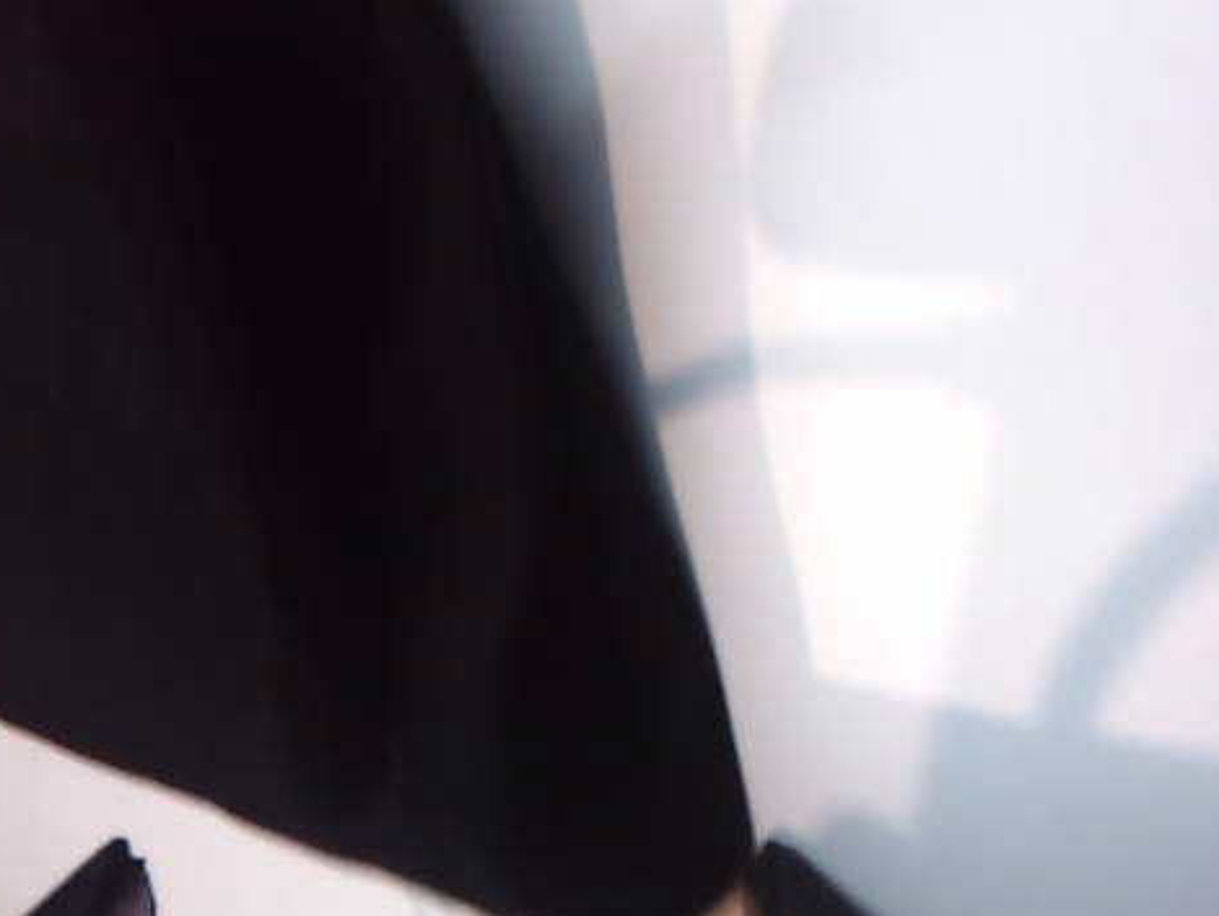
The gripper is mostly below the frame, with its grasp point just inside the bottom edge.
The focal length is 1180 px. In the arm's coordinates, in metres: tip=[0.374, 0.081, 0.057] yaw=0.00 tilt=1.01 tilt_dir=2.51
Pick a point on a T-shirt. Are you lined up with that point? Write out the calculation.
T-shirt: at (597, 831)
Going straight down, the gripper lands at: (713, 813)
Offset right in the picture ≈ -0.012 m
Offset up in the picture ≈ -0.005 m
Picture right, in the arm's axes = (cos(yaw), sin(yaw)) = (cos(0.00), sin(0.00)) = (1.000, 0.000)
Picture up, in the arm's axes = (-sin(yaw), cos(yaw)) = (0.000, 1.000)
Move = offset right × picture right + offset up × picture up = -0.012 × (1.000, 0.000) + (-0.005) × (0.000, 1.000) = (-0.012, -0.005) m
New position = tip + move = (0.374, 0.081) + (-0.012, -0.005) = (0.362, 0.076) m
Length of the move = √((-0.012)² + (-0.005)²) = 0.013 m
Lined up (within 0.02 m)? 0.013 < 0.02, so yes
